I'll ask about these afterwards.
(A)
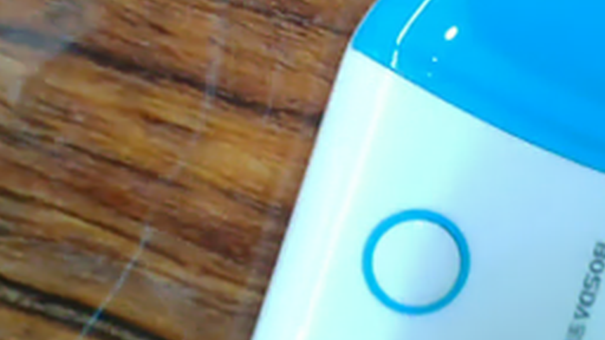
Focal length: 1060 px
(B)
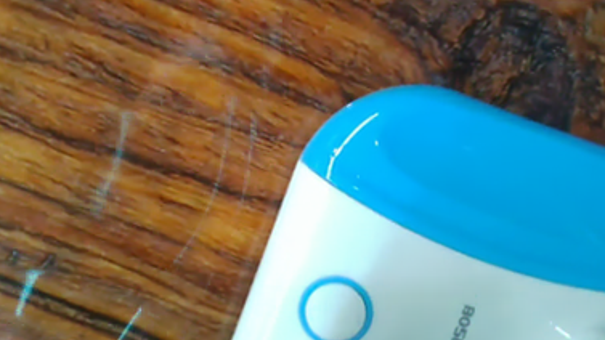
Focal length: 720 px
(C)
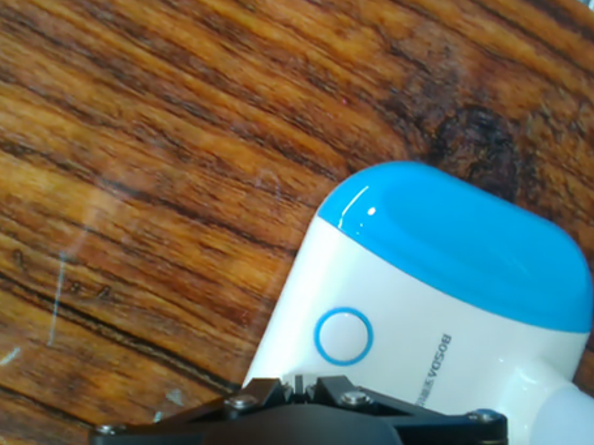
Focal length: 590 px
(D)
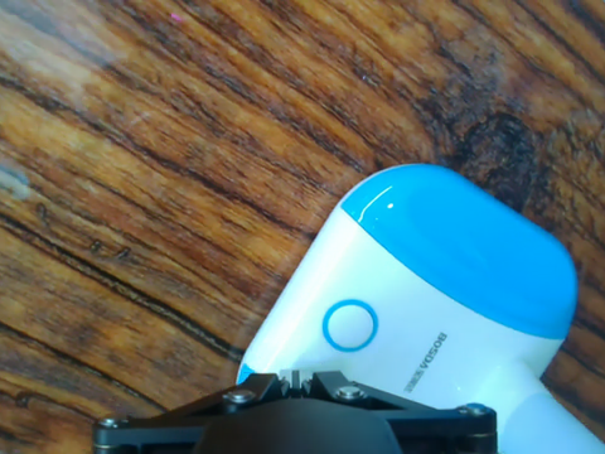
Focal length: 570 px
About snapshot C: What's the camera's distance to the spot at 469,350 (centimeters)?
roughly 27.0 cm
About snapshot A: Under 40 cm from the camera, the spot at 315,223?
yep
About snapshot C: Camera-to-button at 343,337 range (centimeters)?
roughly 26.0 cm
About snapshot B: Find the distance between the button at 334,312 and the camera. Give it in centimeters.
roughly 25.7 cm
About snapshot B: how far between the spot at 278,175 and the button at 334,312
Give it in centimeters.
roughly 5.6 cm
